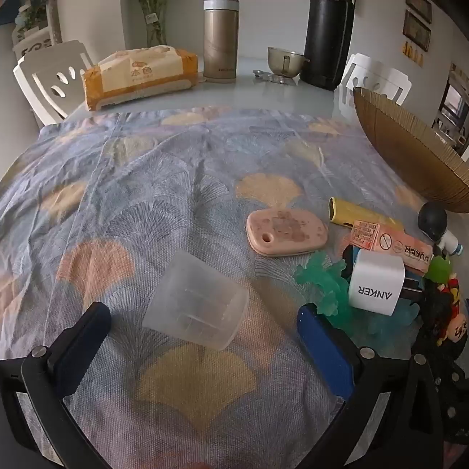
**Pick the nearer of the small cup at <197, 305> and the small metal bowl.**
It's the small cup.

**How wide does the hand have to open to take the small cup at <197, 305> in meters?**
The small cup at <197, 305>: about 0.050 m.

